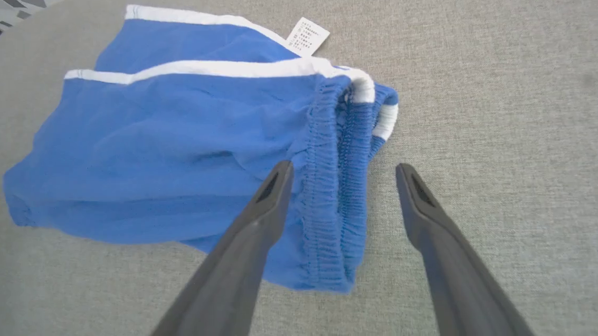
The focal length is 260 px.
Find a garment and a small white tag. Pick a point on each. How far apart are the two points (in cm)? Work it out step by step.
Garment: pixel (200, 104), depth ≈ 17.7 cm
Small white tag: pixel (307, 36), depth ≈ 19.4 cm
Gap in the image plane ≈ 8.9 cm
Depth gap = 19.4 - 17.7 = 1.7 cm
Straight-line distance = √(gap in the image plane² + depth gap²) = √(8.9² + 1.7²) = 9.1 cm
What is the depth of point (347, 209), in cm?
13.1
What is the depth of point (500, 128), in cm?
14.6
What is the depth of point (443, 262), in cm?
6.6
